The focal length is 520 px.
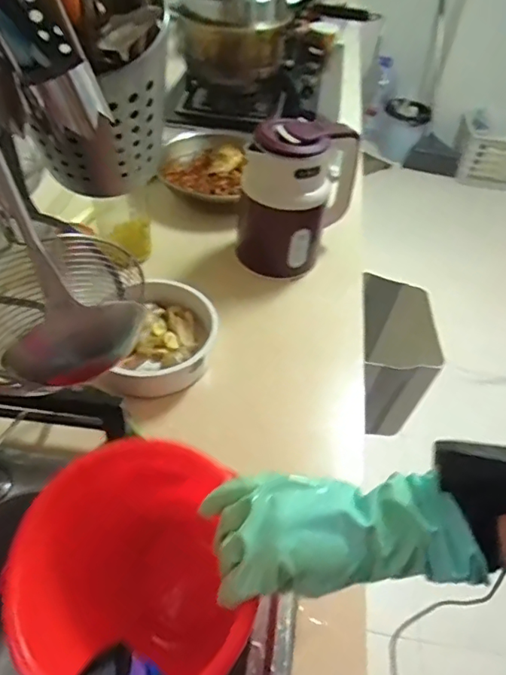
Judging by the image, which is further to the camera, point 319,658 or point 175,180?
point 175,180

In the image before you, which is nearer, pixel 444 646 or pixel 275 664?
pixel 275 664

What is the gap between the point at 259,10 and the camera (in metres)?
1.24

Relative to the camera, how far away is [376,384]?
34.17 inches

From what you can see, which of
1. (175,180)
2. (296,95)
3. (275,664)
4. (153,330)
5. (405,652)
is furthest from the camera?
(296,95)

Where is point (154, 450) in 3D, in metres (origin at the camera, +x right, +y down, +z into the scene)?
(-0.090, 0.104, 0.480)

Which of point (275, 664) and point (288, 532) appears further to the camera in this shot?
point (275, 664)

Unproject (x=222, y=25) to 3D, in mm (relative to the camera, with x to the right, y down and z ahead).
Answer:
(-72, -730, 1225)

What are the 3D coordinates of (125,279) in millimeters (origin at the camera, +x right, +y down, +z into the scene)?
(-95, -43, 388)

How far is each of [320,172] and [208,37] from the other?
0.67 metres

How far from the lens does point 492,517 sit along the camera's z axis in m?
0.37

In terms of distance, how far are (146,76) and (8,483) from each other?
50.9 cm

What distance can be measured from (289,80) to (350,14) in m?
0.30

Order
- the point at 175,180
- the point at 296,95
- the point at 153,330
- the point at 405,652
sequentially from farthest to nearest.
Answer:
the point at 296,95 > the point at 405,652 > the point at 175,180 > the point at 153,330

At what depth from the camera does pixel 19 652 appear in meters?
0.41

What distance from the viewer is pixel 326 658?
51.7 centimetres

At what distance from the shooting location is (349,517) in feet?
1.25

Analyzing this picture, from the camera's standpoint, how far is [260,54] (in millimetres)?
1264

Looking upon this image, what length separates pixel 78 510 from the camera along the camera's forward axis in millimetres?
470

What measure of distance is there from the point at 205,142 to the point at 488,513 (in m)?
1.01

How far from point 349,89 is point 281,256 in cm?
93.5

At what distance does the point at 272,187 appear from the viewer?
0.82 metres

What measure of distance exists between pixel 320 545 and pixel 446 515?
3.62 inches
